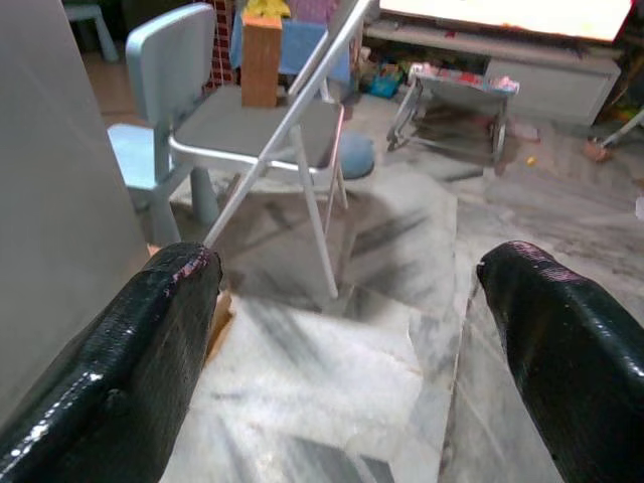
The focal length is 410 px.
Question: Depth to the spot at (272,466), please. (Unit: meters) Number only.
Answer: 0.815

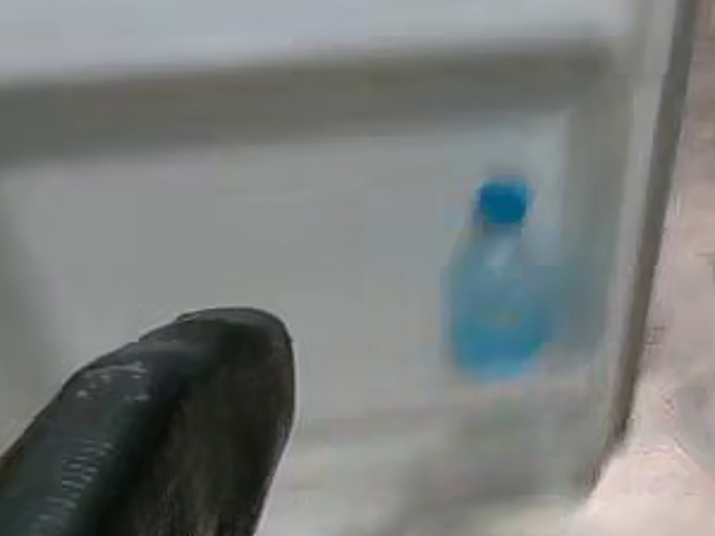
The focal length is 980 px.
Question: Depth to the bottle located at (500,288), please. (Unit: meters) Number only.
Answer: 0.530

